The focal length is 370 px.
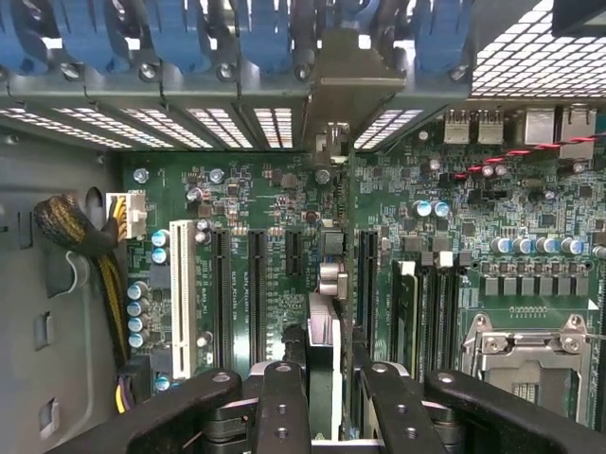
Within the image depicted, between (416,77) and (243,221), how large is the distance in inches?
5.20

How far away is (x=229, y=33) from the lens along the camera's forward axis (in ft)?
0.29

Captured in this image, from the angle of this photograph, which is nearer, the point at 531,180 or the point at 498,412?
the point at 498,412

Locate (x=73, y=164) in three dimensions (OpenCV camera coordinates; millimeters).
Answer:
(-105, -31, 170)

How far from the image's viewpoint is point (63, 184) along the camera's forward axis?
0.16 metres

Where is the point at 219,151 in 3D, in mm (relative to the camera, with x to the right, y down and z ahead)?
(-46, -44, 205)

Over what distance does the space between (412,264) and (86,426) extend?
181 mm

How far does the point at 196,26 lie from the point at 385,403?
97 millimetres

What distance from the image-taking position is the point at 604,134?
0.16m

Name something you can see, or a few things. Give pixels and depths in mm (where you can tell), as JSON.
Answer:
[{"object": "gpu", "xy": [324, 312]}, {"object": "motherboard", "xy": [454, 245], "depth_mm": 210}]

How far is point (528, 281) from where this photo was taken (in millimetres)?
205

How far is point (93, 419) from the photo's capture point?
0.611 ft

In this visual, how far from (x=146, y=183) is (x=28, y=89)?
0.11 m

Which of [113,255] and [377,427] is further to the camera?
[113,255]

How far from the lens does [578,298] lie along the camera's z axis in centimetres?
21.3

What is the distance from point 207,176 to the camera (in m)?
0.21

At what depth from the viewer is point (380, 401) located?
0.09 m

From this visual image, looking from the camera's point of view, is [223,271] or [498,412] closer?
[498,412]
